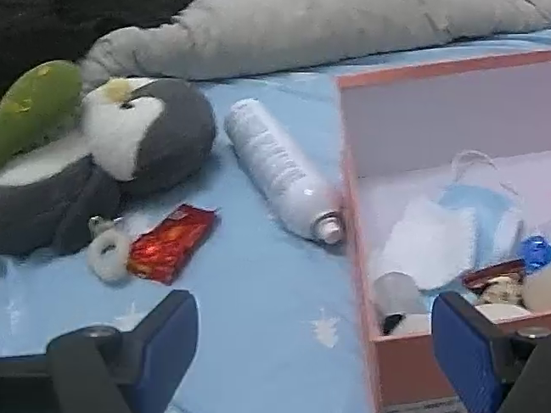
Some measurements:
Q1. In the photo, does the red snack packet located at [173, 245] lie right or left of the blue face mask located at [483, 215]?
A1. left

Q2. Would the grey penguin plush located at [126, 147] have to shift to the right or to the left to be centred horizontally in the shot?
A2. right

Q3. Is the white spray can located at [283, 169] on the right-hand or left-hand side of the blue face mask located at [483, 215] in this picture?
A3. left

Q4. Which way does the red snack packet located at [173, 245] have to go in the picture to reach the grey penguin plush located at [126, 147]? Up or down?
A4. up

Q5. Does the width of the white spray can located at [283, 169] exceed 3 centimetres? Reply YES or NO.
A5. YES

